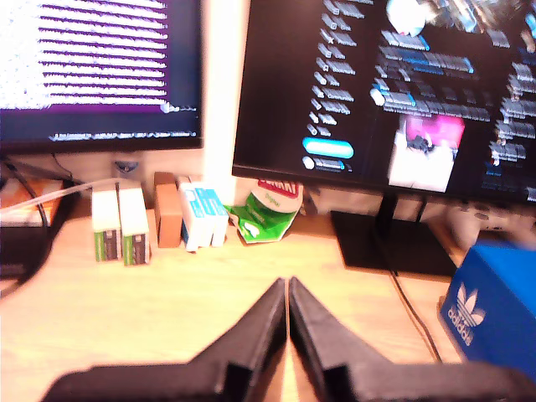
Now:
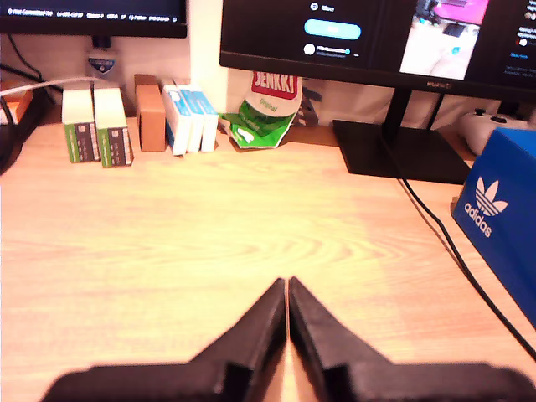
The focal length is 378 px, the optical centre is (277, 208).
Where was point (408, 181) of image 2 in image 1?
[398, 279]
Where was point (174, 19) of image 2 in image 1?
[194, 134]
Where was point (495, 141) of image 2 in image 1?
[471, 258]
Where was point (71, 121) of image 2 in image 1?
[100, 229]
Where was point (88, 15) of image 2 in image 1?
[120, 135]
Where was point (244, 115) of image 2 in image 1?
[251, 207]
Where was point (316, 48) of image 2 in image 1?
[316, 163]
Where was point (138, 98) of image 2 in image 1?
[158, 198]
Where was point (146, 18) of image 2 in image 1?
[170, 134]
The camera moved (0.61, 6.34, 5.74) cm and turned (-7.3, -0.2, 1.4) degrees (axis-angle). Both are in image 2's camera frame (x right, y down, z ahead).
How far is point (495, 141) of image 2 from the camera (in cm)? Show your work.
Match in image 1: (471, 258)
Lens distortion: small
Corrected for the turn = (471, 258) rotated by (7.3, 0.2, -1.4) degrees = (472, 205)
Shift in y = 205 - 141 = 64 px
Pixels from centre = 205 - 208 = -3 px
Depth = (focal length * move down - pixels from centre * move ahead) / shift = (378 * 6.34 - (-3) * 5.74) / 64 = (2396.52 - (-17.22)) / 64 = 2413.74 / 64 = 37.7 cm
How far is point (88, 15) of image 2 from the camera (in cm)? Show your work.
Match in image 1: (120, 135)
Lens distortion: small
Corrected for the turn = (120, 135) rotated by (7.3, 0.2, -1.4) degrees = (114, 88)
Shift in y = 88 - 15 = 73 px
Pixels from centre = 88 - 208 = -120 px
Depth = (focal length * move down - pixels from centre * move ahead) / shift = (378 * 6.34 - (-120) * 5.74) / 73 = (2396.52 - (-688.8)) / 73 = 3085.32 / 73 = 42.3 cm
